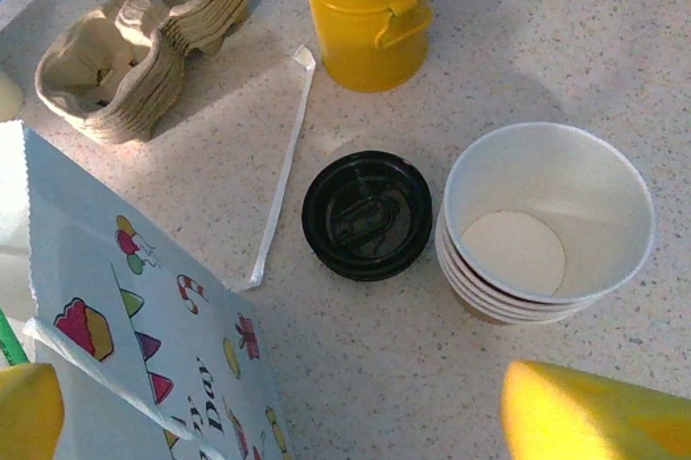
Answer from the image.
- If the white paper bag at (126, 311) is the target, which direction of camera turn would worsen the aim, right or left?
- Right
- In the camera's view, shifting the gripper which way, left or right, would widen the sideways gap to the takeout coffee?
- Left
